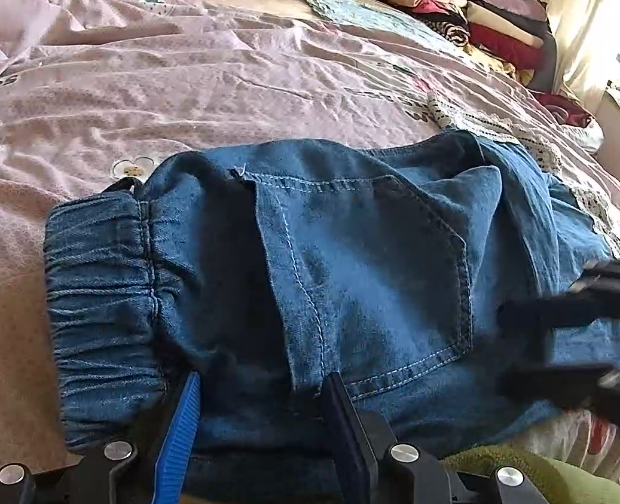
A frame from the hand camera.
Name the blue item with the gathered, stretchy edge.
A folded denim garment, likely trousers
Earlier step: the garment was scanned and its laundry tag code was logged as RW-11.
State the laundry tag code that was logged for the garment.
RW-11
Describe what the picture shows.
A folded blue denim garment lies on a bed with a pink patterned cover, with dark gripper fingers in the foreground and a pile of fabrics in the background.
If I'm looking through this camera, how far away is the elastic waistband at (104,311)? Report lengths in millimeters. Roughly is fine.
97 millimeters
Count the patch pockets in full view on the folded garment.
There is one patch pocket in full view.
